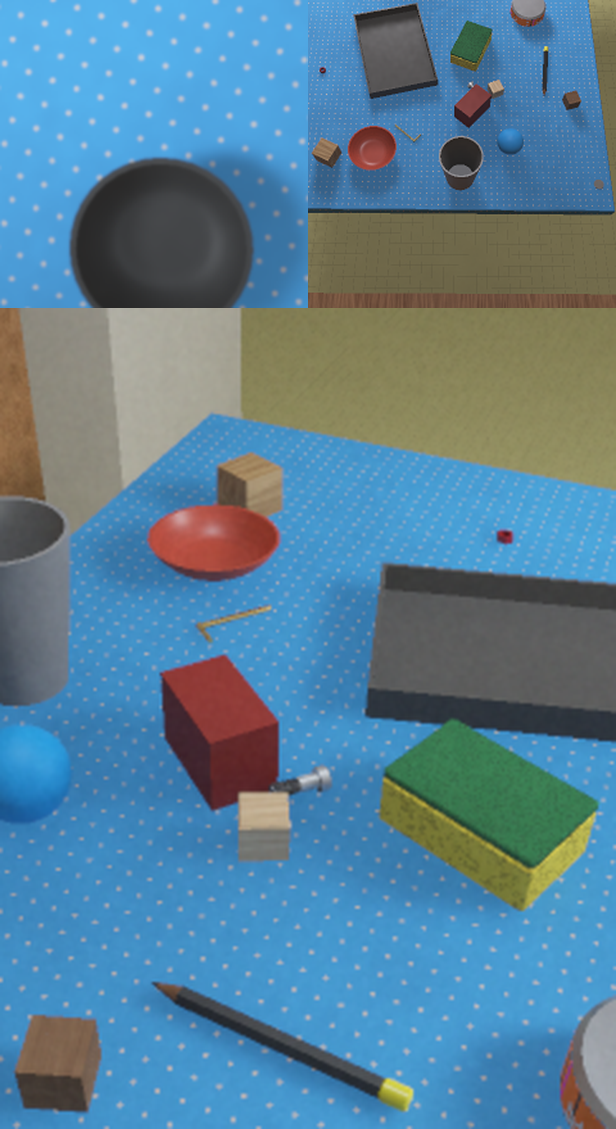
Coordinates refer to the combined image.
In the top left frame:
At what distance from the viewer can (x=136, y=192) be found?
285mm

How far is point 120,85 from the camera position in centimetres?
28.7

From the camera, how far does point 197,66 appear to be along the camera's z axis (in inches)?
11.10

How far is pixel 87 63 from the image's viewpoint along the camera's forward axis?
28.8 centimetres

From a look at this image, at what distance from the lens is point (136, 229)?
0.952ft

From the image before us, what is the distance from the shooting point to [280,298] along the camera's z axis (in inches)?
11.40
